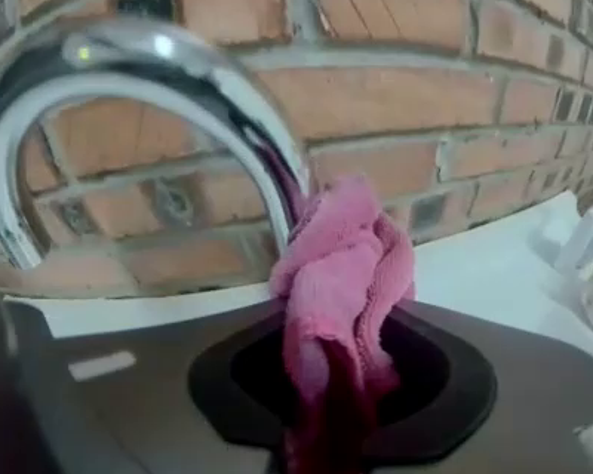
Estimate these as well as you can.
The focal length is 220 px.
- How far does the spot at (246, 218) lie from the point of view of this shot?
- about 0.179 metres
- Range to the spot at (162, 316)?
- about 0.230 metres
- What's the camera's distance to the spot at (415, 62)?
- about 0.105 metres
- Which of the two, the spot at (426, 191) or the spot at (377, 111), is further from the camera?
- the spot at (426, 191)
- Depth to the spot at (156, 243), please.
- about 0.186 metres
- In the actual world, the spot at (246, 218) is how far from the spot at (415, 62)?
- about 0.169 metres
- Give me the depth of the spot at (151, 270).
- about 0.207 metres
